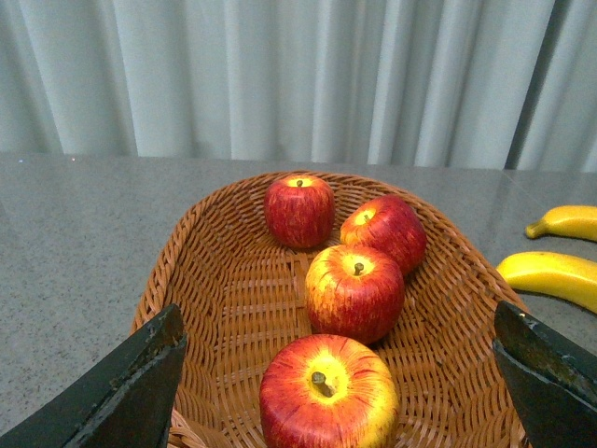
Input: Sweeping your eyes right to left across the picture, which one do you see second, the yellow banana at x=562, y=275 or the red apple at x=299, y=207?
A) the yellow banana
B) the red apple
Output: B
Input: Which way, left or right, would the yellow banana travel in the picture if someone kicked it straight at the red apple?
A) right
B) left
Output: B
